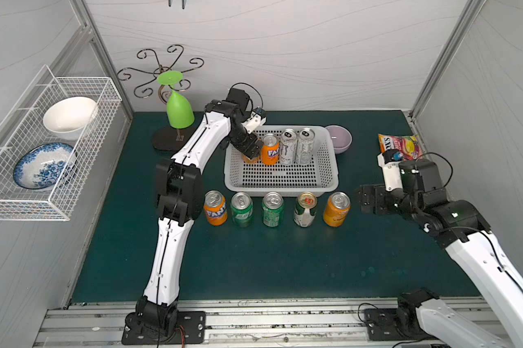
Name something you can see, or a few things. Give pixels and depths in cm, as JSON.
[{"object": "green can by Fanta", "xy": [273, 201], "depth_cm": 86.3}, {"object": "green gold-top can", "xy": [304, 214], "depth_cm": 86.4}, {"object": "orange yellow drink can", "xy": [337, 205], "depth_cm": 87.9}]
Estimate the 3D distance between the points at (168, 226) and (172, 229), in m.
0.011
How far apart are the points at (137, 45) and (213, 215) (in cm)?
62.6
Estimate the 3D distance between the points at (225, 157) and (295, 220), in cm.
29.9
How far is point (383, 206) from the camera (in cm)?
67.7
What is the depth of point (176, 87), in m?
0.844
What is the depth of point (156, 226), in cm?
64.0
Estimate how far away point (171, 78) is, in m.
0.891
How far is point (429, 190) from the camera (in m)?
0.556
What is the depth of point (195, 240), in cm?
68.8
